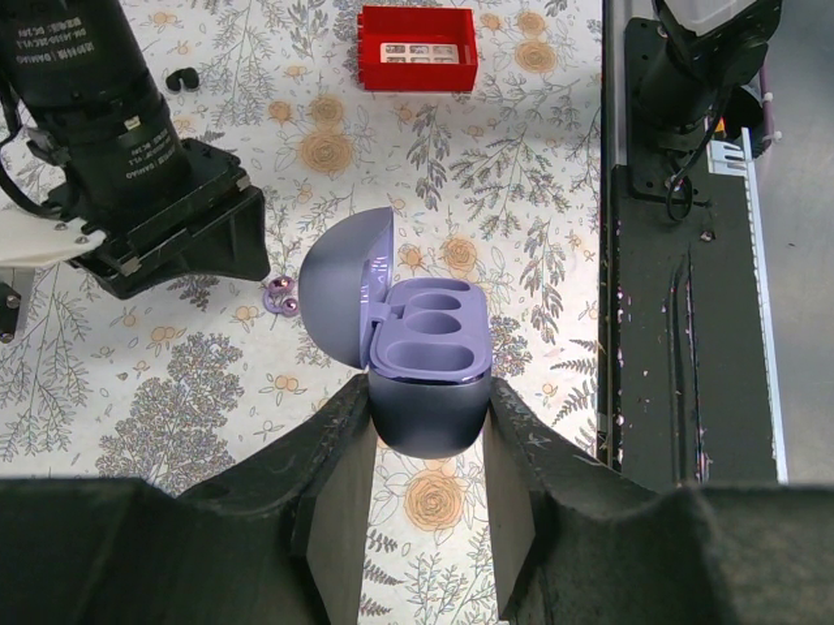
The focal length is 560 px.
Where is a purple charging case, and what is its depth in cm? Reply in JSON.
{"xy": [435, 345], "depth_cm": 12.2}
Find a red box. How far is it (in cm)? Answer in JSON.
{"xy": [417, 48], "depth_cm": 50.7}
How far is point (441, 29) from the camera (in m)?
0.505
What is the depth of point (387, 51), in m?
0.503
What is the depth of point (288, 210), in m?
0.444
